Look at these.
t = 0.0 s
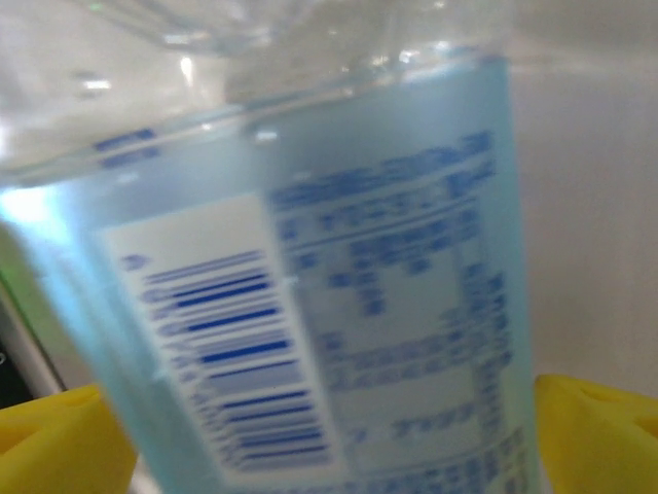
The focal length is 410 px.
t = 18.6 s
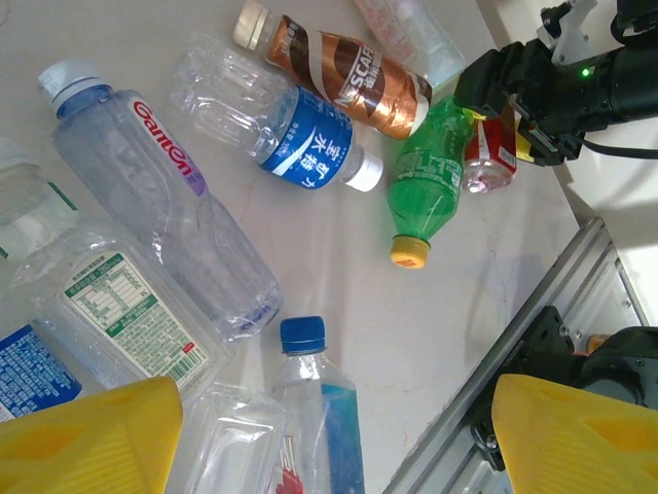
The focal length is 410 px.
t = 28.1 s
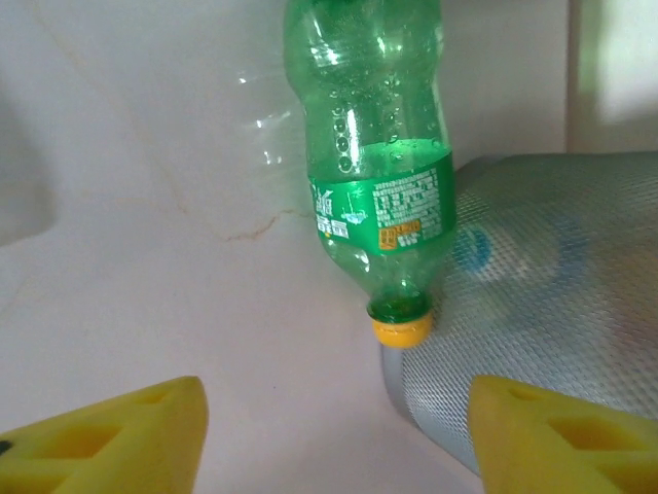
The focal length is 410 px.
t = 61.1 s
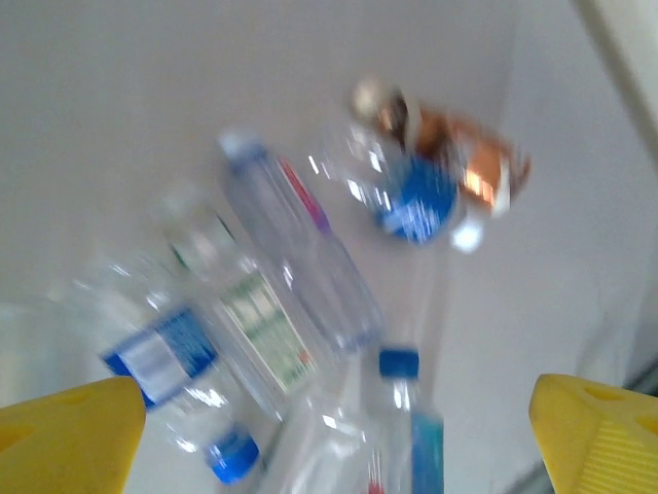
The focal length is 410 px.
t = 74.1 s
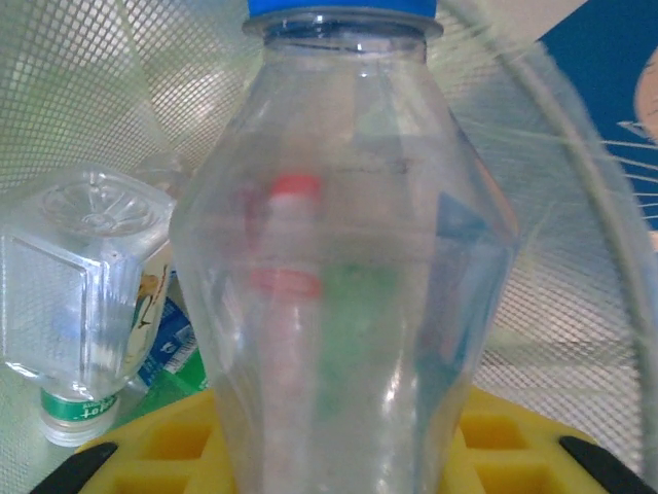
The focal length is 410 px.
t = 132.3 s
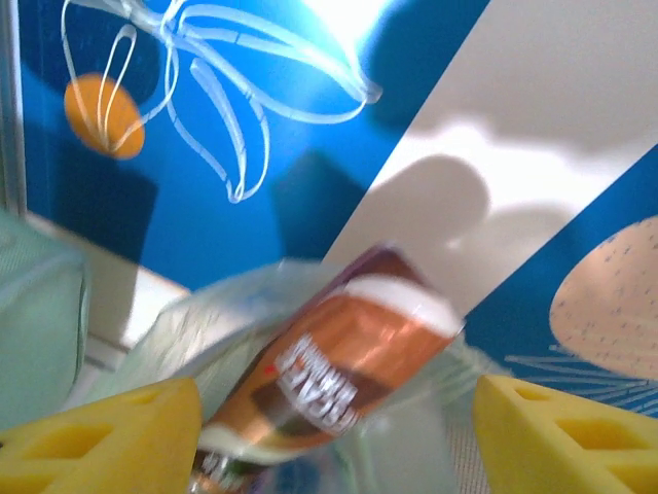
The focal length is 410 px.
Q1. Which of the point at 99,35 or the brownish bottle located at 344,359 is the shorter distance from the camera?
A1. The brownish bottle located at 344,359

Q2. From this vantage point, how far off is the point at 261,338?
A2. Approximately 0.195 meters

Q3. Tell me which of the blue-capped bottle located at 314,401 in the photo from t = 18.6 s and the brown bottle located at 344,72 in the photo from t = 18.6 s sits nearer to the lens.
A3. The blue-capped bottle

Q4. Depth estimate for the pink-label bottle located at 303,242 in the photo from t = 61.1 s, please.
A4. Approximately 0.282 meters

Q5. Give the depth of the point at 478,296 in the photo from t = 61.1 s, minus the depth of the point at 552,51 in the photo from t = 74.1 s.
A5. 0.164 meters

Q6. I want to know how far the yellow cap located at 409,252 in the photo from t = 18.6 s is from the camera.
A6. Approximately 0.333 meters

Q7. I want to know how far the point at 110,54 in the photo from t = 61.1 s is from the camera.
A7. Approximately 0.311 meters

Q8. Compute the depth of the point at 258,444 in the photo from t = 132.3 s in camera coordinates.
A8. Approximately 0.167 meters

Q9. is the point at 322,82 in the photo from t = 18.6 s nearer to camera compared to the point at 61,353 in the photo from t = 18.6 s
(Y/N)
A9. N

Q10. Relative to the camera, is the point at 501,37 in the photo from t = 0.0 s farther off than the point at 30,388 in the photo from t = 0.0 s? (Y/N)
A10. N

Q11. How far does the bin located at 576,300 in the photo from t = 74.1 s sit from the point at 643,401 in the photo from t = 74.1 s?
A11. Approximately 0.042 meters

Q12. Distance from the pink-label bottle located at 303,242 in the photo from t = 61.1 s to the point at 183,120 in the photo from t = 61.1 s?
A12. Approximately 0.143 meters

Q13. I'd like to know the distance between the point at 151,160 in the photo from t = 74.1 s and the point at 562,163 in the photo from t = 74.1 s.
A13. Approximately 0.198 meters

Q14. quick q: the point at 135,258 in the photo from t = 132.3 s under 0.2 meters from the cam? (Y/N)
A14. N

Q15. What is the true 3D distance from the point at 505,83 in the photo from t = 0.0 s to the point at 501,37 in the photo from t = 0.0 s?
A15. Approximately 0.009 meters

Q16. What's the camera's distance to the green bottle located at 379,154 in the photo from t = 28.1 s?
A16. Approximately 0.146 meters

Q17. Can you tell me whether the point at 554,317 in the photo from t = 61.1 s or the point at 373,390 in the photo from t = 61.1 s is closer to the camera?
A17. The point at 373,390 in the photo from t = 61.1 s

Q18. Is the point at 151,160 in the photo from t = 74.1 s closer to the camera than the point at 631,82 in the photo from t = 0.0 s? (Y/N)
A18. N

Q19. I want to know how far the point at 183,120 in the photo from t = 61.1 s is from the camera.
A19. Approximately 0.320 meters

